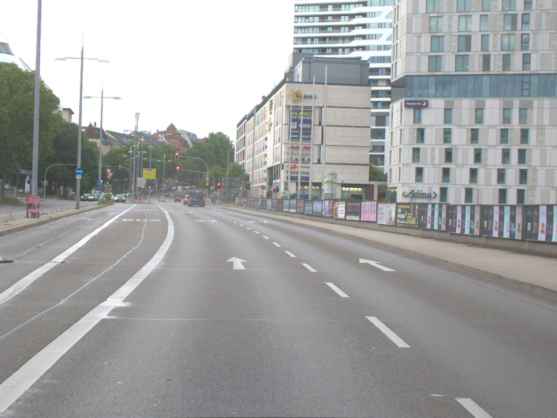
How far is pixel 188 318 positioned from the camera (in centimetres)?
1547

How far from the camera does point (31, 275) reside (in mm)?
23218

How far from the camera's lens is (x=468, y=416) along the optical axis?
28.8 feet

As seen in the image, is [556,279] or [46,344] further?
[556,279]

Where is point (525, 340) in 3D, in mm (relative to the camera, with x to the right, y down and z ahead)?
(2809, 1484, 13637)

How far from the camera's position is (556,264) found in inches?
1078

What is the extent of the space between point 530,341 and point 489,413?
15.9 ft

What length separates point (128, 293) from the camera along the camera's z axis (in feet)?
62.9

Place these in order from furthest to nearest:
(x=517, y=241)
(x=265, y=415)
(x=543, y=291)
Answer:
(x=517, y=241)
(x=543, y=291)
(x=265, y=415)

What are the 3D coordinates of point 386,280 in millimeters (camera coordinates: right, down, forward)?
(2062, 1367, 22877)

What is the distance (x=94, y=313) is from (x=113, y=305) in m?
1.37

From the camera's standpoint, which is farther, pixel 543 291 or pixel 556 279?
pixel 556 279

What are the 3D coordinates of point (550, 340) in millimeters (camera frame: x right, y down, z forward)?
(3096, 1490, 13638)

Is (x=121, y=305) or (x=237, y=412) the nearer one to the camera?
(x=237, y=412)

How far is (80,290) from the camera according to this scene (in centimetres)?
1973

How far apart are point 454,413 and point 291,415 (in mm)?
1217

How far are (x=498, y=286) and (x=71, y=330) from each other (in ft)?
35.2

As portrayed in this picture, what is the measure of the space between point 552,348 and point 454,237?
85.4 ft

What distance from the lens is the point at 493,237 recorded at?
34086 millimetres

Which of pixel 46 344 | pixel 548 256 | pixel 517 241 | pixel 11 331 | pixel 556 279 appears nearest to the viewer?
pixel 46 344

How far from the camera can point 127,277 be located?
74.8 ft

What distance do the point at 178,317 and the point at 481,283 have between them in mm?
9419

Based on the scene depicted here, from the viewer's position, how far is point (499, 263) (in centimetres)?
2760
